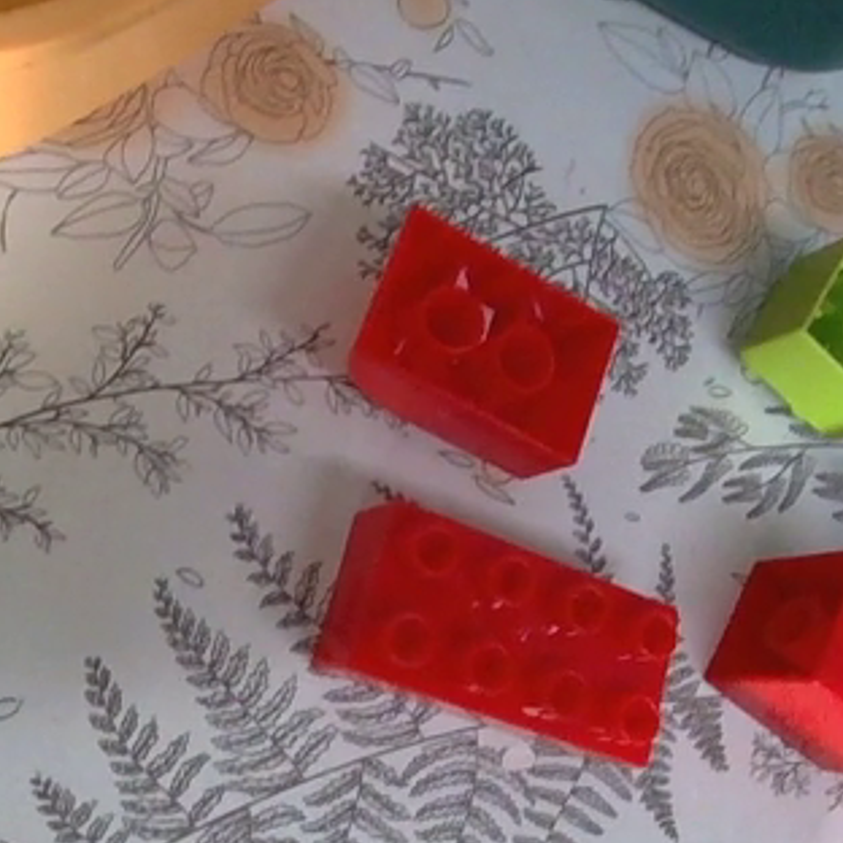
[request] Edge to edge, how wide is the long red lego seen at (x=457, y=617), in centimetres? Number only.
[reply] 3.1
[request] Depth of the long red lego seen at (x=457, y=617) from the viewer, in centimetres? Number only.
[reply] 18.5
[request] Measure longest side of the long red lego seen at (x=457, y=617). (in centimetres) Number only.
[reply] 6.4
